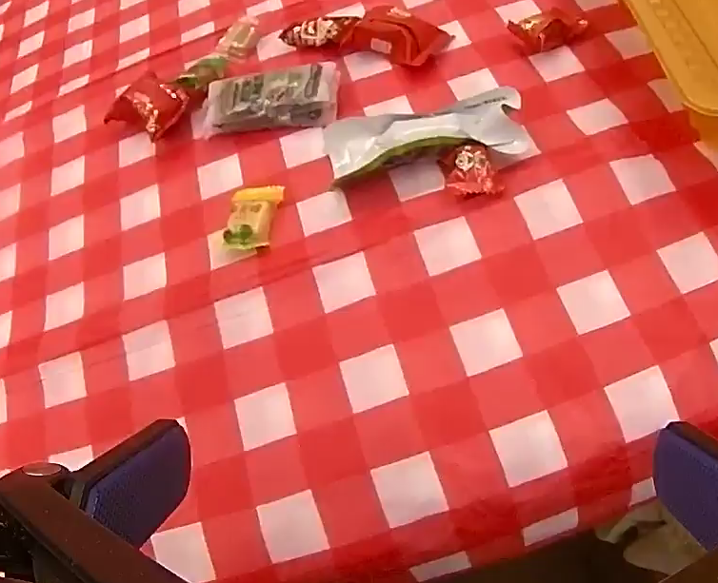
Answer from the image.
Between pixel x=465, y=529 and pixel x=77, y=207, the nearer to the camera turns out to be pixel x=465, y=529.
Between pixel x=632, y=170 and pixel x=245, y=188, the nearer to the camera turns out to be pixel x=632, y=170.
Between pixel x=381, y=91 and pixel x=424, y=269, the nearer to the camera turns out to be pixel x=424, y=269.
